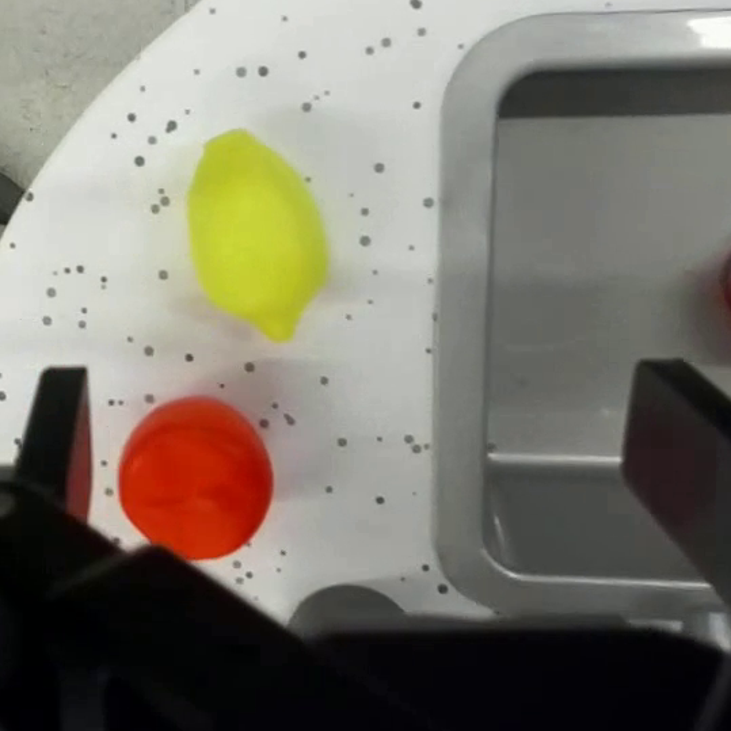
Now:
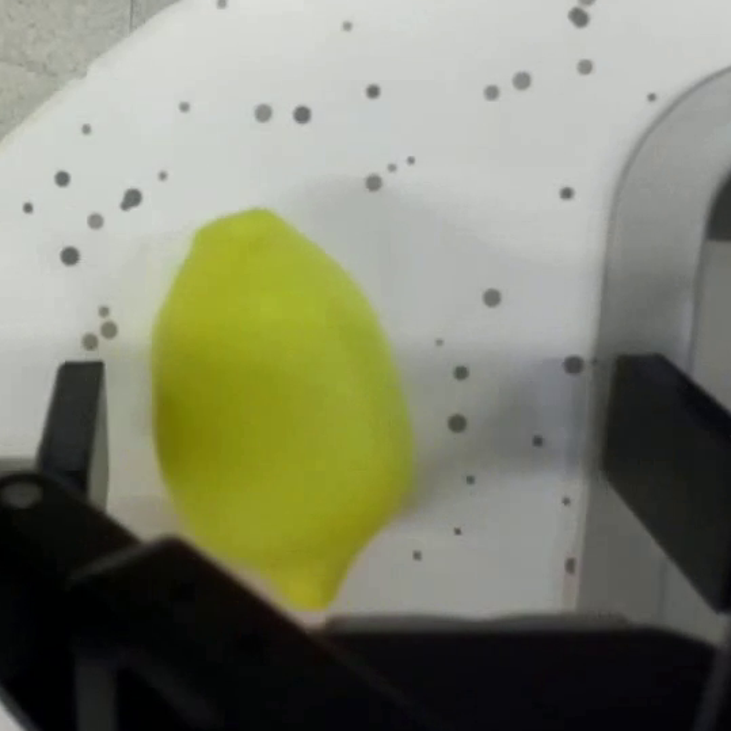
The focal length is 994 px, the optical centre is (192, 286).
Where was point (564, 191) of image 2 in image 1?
[415, 104]
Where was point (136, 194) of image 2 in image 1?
[173, 123]
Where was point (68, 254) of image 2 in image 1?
[138, 160]
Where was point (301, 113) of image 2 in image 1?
[262, 70]
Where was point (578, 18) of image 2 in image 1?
[415, 4]
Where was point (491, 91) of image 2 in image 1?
[369, 50]
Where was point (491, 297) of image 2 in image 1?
[379, 167]
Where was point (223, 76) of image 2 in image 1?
[217, 53]
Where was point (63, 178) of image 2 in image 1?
[132, 117]
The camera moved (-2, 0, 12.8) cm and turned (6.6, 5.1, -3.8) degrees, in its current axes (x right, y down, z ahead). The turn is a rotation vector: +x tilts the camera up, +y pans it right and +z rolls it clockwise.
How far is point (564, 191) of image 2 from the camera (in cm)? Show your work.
In image 1: (415, 104)
Lens distortion: small
Without the rotation = (415, 104) rotated by (-6.6, -5.1, 3.8) degrees = (329, 234)
Disparity in x = 329 - 564 = -235 px
Pixels from centre = 329 - 192 = 137 px
Depth = (focal length * move right - pixels from centre * move ahead) / disparity = (994 * (-2) - 137 * 12.8) / (-235) = (-1988 - 1753.6) / (-235) = -3741.6 / (-235) = 15.9 cm
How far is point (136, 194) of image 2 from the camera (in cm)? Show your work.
In image 1: (173, 123)
Lens distortion: small
Without the rotation = (173, 123) rotated by (-6.6, -5.1, 3.8) degrees = (92, 235)
Disparity in x = 92 - 136 = -44 px
Pixels from centre = 92 - 192 = -100 px
Depth = (focal length * move right - pixels from centre * move ahead) / disparity = (994 * (-2) - (-100) * 12.8) / (-44) = (-1988 - (-1280)) / (-44) = -708 / (-44) = 16.1 cm
